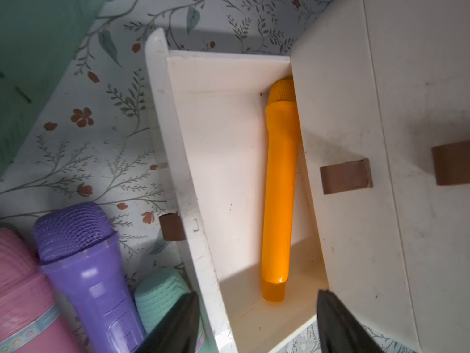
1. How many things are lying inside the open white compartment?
Just one
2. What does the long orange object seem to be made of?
Plastic
3. Does the thing seen at (278, 193) have a width larger than 7 cm? Format: JSON
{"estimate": false}
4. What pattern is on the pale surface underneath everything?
Flowers, leaves and vines
5. The pulled-out white drawer seen at (183, 180) and the thing seen at (278, 193): which of them is farther from the lens? Format: JSON
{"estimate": "thing seen at (278, 193)"}
